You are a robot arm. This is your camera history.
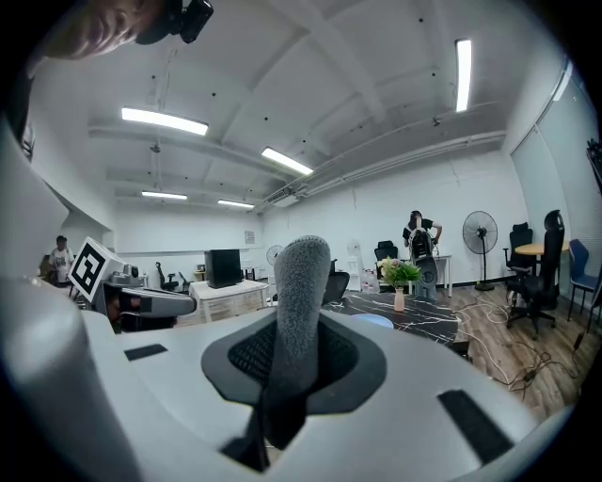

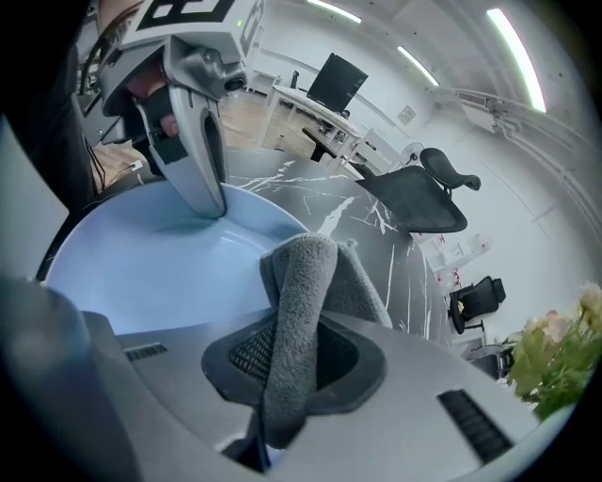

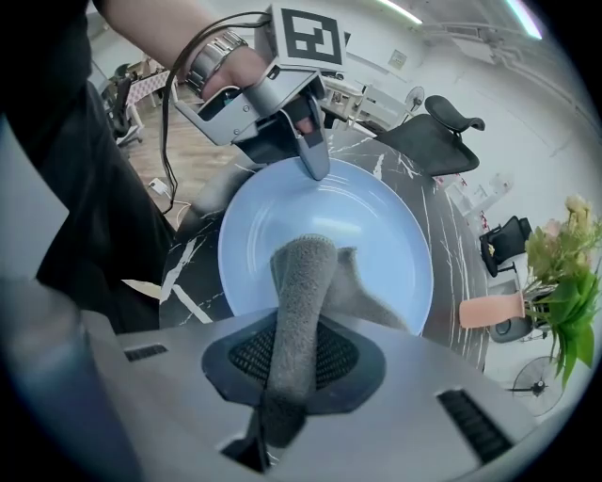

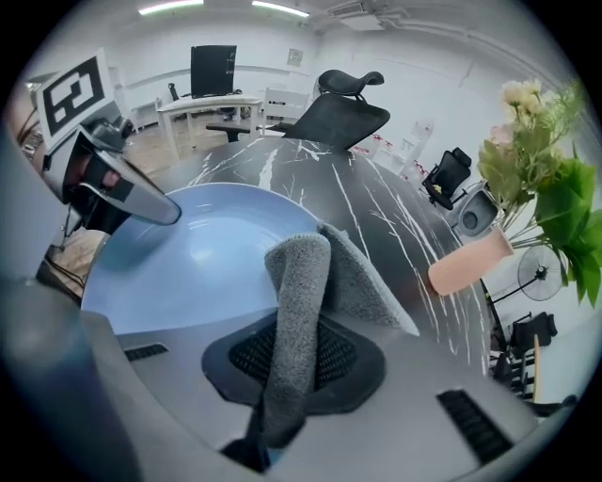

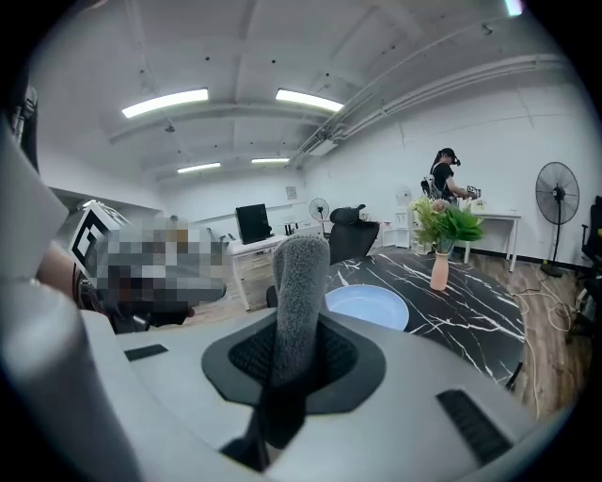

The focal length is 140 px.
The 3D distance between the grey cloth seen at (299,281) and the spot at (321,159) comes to 5.4 meters.
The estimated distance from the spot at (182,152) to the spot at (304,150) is 3.5 meters.
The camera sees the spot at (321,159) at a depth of 4.6 meters.
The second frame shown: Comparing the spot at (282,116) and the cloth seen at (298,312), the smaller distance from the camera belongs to the cloth seen at (298,312).
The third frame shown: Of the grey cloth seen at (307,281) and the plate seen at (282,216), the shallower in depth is the grey cloth.
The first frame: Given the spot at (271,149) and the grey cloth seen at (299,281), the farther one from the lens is the spot at (271,149).
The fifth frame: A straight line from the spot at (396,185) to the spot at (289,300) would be 3.5 meters long.
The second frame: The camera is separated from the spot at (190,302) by 0.1 meters.
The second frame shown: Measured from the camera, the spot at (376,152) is 1.0 meters away.
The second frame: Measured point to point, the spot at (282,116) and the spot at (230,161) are 3.6 meters apart.
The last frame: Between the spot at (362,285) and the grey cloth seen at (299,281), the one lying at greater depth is the spot at (362,285).
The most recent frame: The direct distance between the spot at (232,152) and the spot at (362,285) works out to 4.7 meters.
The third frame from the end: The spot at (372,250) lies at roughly 0.2 meters from the camera.
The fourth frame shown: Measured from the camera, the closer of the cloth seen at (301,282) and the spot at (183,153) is the cloth seen at (301,282).
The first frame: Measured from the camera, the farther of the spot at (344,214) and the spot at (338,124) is the spot at (344,214).
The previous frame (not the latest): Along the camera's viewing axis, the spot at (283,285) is 0.1 meters out.
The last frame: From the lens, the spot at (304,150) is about 4.0 meters away.
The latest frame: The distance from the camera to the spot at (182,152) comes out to 2.8 meters.
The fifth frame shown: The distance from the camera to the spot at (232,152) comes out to 3.6 meters.
